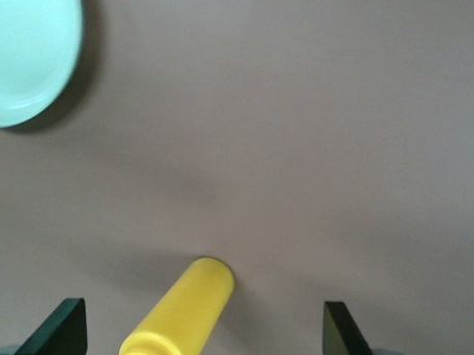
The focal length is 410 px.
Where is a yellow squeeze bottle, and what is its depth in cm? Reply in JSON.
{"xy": [159, 354], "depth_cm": 24.9}
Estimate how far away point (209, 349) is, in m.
0.403
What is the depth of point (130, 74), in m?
0.375
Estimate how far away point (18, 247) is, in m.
0.438
